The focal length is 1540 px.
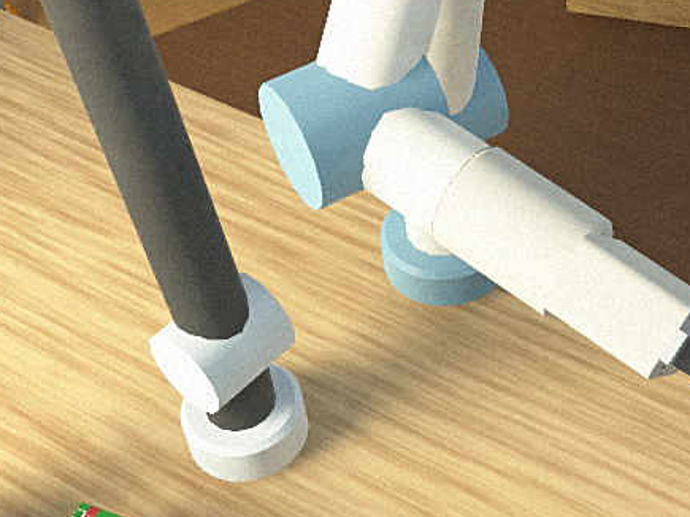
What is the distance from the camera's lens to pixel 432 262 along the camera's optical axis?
1.047 metres

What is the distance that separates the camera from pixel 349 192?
2.530ft

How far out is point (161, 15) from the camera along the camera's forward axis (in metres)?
2.492

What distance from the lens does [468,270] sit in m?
1.040

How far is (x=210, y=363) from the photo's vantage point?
90.5 cm

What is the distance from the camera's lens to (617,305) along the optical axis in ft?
2.260

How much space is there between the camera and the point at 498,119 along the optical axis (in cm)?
97.2

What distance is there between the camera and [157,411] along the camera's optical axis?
103.5cm

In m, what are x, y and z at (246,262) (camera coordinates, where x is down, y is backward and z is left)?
(0.003, -1.117, 0.070)

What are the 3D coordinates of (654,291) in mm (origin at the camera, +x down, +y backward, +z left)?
(15, -683, -139)

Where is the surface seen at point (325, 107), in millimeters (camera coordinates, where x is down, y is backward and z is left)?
(-73, -749, 9)

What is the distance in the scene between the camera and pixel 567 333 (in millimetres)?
1035
